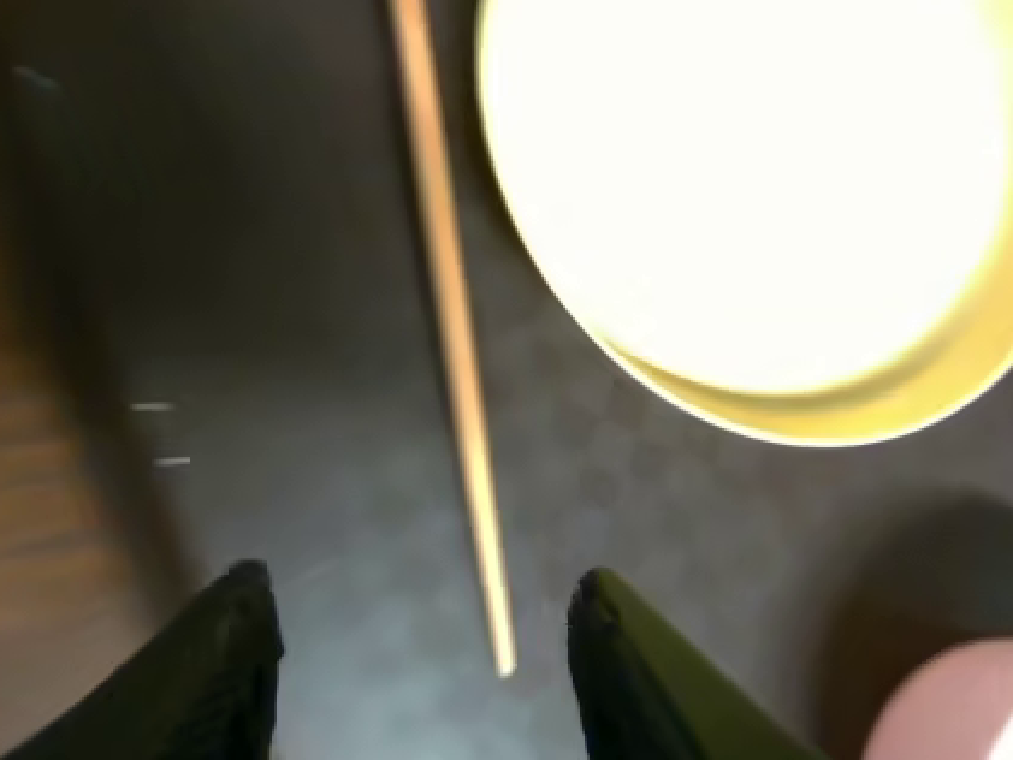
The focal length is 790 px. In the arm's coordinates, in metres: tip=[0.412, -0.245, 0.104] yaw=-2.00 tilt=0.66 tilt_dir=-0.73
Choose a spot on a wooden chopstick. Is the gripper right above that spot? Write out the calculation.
Wooden chopstick: pixel (441, 306)
Spot straight below the gripper: (329, 530)
Offset right in the picture: about 0.027 m
Offset up in the picture: about 0.057 m
Picture right, in the arm's axes = (cos(yaw), sin(yaw)) = (cos(-2.00), sin(-2.00)) = (-0.416, -0.909)
Picture up, in the arm's axes = (-sin(yaw), cos(yaw)) = (0.909, -0.416)
Move = offset right * picture right + offset up * picture up = 0.027 * (-0.416, -0.909) + 0.057 * (0.909, -0.416) = (0.041, -0.048) m
New position = tip + move = (0.412, -0.245) + (0.041, -0.048) = (0.453, -0.293) m
Distance to move = sqrt(0.041^2 + (-0.048)^2) = 0.063 m
Lined up (within 0.02 m)? 0.063 >= 0.02, so no
